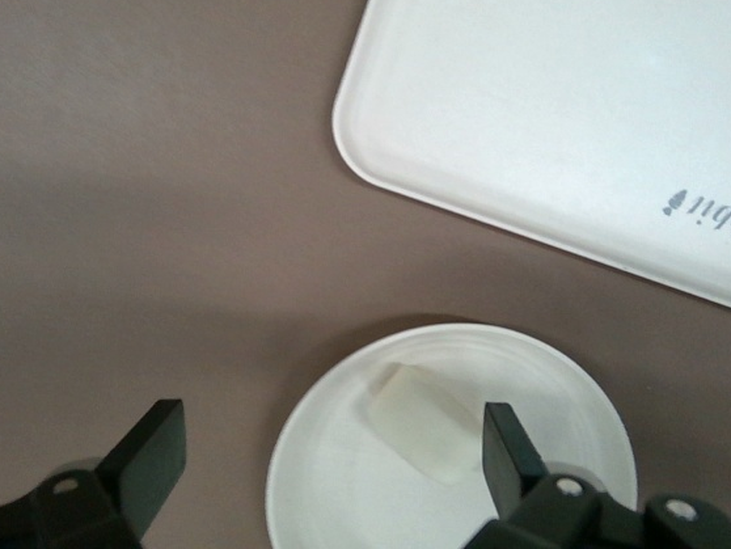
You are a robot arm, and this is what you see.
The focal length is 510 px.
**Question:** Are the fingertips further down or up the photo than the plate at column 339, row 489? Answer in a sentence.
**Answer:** The fingertips are further up in the photo.

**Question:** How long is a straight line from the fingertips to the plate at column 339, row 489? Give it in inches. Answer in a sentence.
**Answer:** Measured at the fingertips, my distance to the plate at column 339, row 489 is 5.7 inches.

